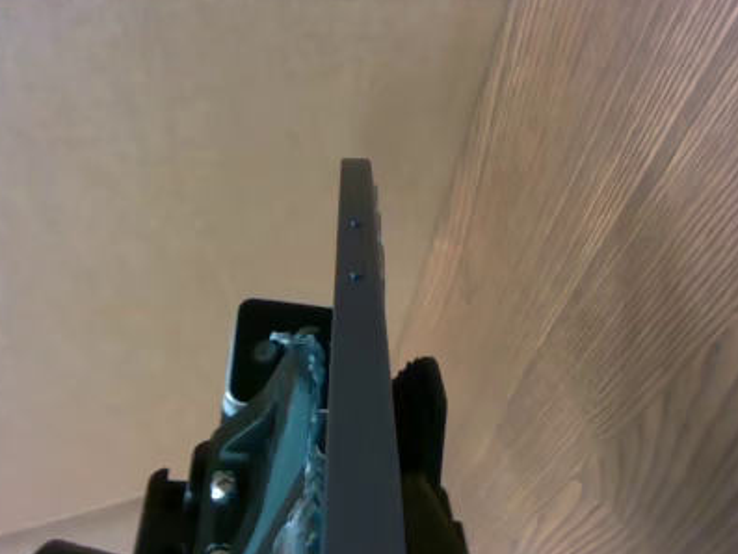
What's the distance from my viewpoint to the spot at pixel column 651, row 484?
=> 38.9 centimetres
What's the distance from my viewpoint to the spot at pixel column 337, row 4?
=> 38.0 centimetres
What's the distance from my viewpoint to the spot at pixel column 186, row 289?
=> 52.0 centimetres
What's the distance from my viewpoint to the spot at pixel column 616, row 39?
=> 33.7 centimetres
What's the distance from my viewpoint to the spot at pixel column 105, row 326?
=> 51.6 centimetres
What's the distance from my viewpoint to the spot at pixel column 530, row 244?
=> 44.8 centimetres
